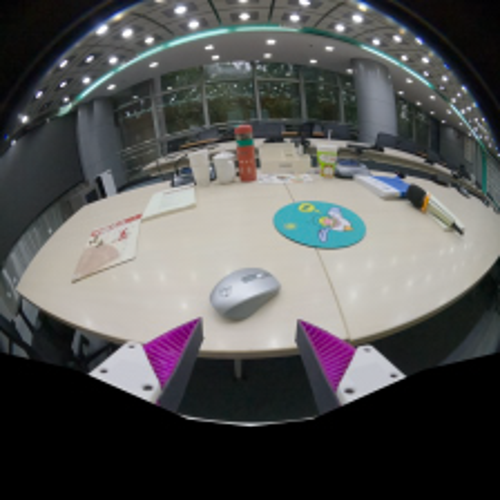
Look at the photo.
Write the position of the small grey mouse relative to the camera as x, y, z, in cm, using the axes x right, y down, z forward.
[-1.0, 5.5, 24.2]

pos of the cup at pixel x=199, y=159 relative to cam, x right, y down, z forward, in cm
[-18.9, -33.6, 66.1]

